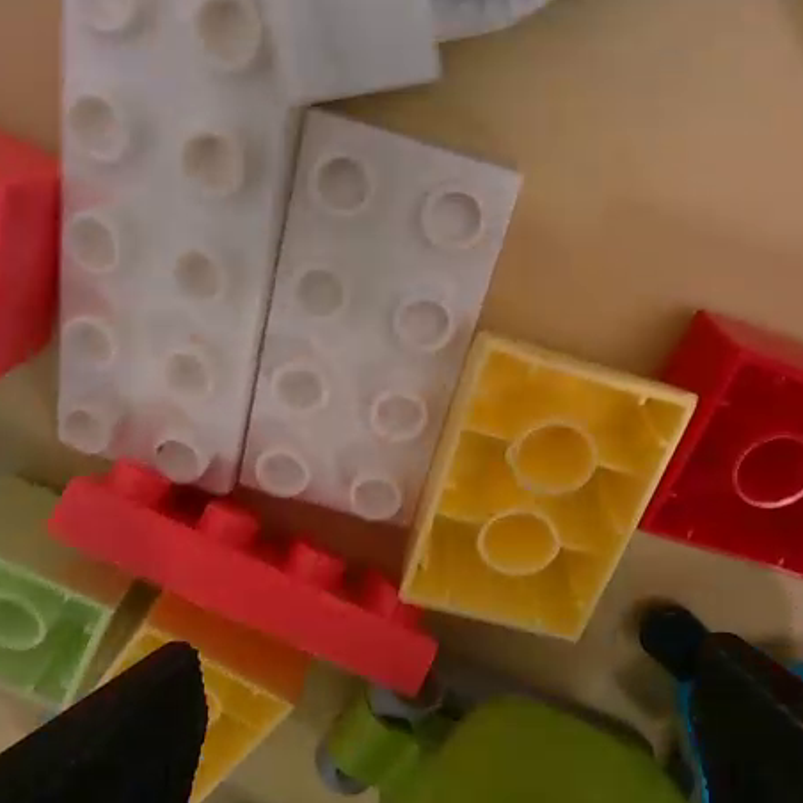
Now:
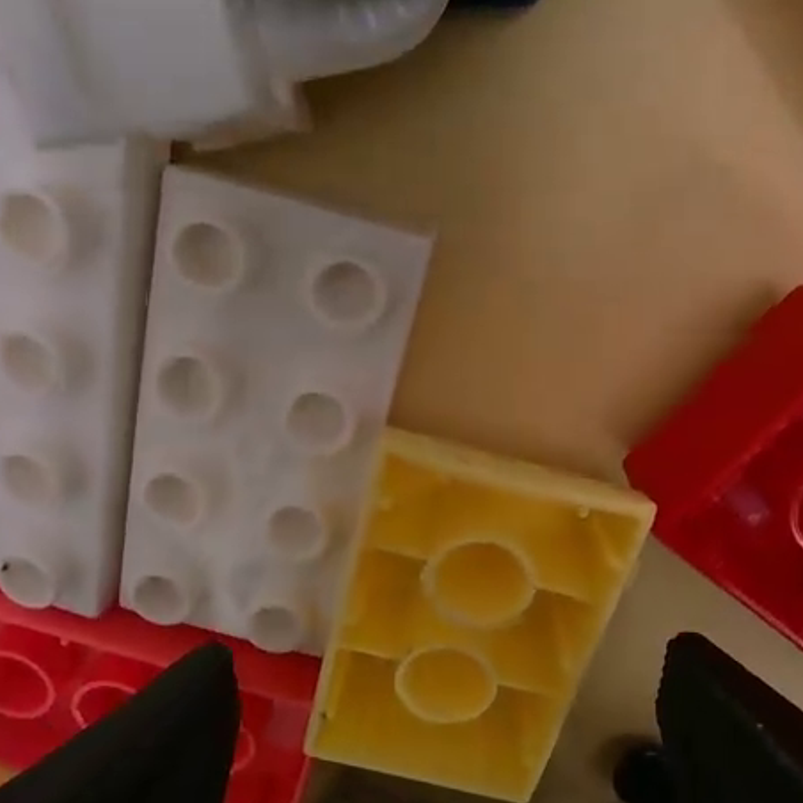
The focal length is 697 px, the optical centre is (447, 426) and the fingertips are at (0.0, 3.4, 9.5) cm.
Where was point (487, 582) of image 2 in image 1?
[556, 460]
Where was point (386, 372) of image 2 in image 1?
[480, 286]
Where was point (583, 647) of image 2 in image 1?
[632, 514]
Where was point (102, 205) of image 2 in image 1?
[265, 143]
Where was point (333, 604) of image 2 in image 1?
[434, 475]
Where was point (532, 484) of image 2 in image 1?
[602, 377]
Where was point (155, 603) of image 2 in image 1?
[281, 477]
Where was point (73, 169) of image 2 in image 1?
[245, 114]
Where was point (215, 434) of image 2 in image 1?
[340, 334]
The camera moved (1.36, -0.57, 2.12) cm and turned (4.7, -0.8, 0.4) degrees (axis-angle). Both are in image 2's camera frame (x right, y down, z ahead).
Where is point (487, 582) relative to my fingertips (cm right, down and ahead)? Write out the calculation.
Same point in image 1: (556, 460)
Lens distortion: small
With the camera's turn undone = (556, 460) rotated by (-4.7, 0.8, -0.4) degrees = (567, 517)
Parallax in x = 567 - 487 = 80 px
Pixels from centre = 567 - 447 = 120 px
Depth = (focal length × move right - pixels from centre × move ahead) / parallax = (697 × 1.36 - 120 × 2.12) / 80 = (947.92 - 254.4) / 80 = 693.52 / 80 = 8.7 cm
Right of the camera = (x - centre x) × depth / focal length = (487 - 447) × 8.7 / 697 = 0.5 cm
Down from the camera = (y - centre y) × depth / focal length = (582 - 426) × 8.7 / 697 = 1.9 cm
Offset = (right, down, depth) - fingertips = (0.5, 1.9, 8.7) - (0.0, 3.4, 9.5) = (0.5, -1.5, -0.8) cm
If I closed now, would that point be between the fingertips? maybe
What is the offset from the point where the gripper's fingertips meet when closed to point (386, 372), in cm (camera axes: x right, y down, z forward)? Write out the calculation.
Same point in image 1: (480, 286)
Lens distortion: small
With the camera's turn undone = (480, 286) rotated by (-4.7, 0.8, -0.4) degrees = (489, 344)
Parallax in x = 489 - 386 = 103 px
Pixels from centre = 489 - 447 = 42 px
Depth = (focal length × move right - pixels from centre × move ahead) / parallax = (697 × 1.36 - 42 × 2.12) / 103 = (947.92 - 89.04) / 103 = 858.88 / 103 = 8.3 cm
Right of the camera = (x - centre x) × depth / focal length = (386 - 447) × 8.3 / 697 = -0.7 cm
Down from the camera = (y - centre y) × depth / focal length = (372 - 426) × 8.3 / 697 = -0.6 cm
Offset = (right, down, depth) - fingertips = (-0.7, -0.6, 8.3) - (0.0, 3.4, 9.5) = (-0.7, -4.0, -1.2) cm
If I closed now, would that point be between the fingertips? no
